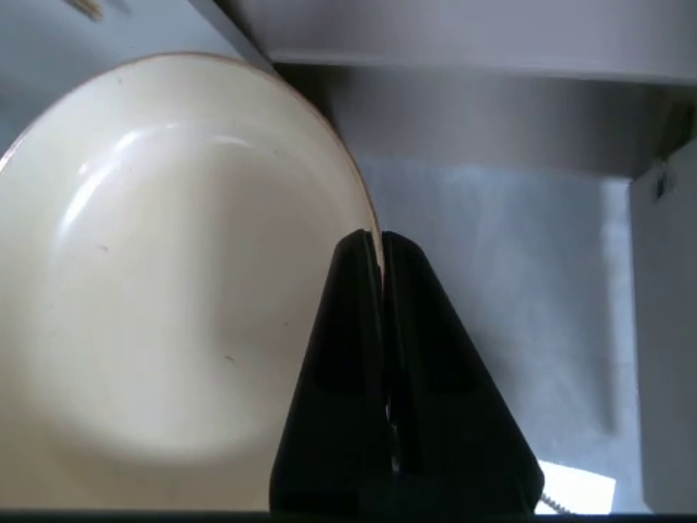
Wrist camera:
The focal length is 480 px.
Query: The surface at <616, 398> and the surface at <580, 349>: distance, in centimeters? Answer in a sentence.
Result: The distance of the surface at <616, 398> from the surface at <580, 349> is about 8.8 centimeters.
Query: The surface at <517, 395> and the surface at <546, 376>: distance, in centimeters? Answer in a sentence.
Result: The distance of the surface at <517, 395> from the surface at <546, 376> is about 5.4 centimeters.
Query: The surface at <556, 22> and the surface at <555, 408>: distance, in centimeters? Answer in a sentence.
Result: The distance of the surface at <556, 22> from the surface at <555, 408> is about 58.0 centimeters.
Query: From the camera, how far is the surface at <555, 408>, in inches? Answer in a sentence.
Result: Looking through the camera, the surface at <555, 408> is about 28.5 inches away.
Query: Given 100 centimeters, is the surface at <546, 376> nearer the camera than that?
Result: yes
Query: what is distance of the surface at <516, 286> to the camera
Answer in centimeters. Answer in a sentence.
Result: The camera is separated from the surface at <516, 286> by 74.1 centimeters.
